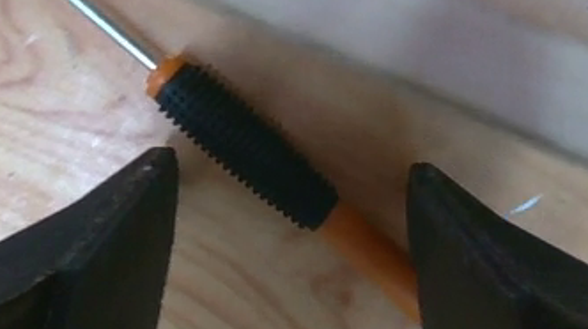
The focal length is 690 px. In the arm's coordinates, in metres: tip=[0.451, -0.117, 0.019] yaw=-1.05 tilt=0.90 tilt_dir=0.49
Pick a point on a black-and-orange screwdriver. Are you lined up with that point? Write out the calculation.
Black-and-orange screwdriver: at (216, 119)
Going straight down, the gripper lands at: (289, 175)
Offset right in the picture ≈ -0.015 m
Offset up in the picture ≈ 0.011 m
Picture right, in the arm's axes = (cos(yaw), sin(yaw)) = (cos(-1.05), sin(-1.05)) = (0.498, -0.867)
Picture up, in the arm's axes = (-sin(yaw), cos(yaw)) = (0.867, 0.498)
Move = offset right · picture right + offset up · picture up = -0.015 · (0.498, -0.867) + 0.011 · (0.867, 0.498) = (0.002, 0.018) m
Goal = tip + move = (0.451, -0.117) + (0.002, 0.018) = (0.453, -0.099) m
Length of the move = √(0.002² + 0.018²) = 0.018 m
Lined up (within 0.02 m)? 0.018 < 0.02, so yes
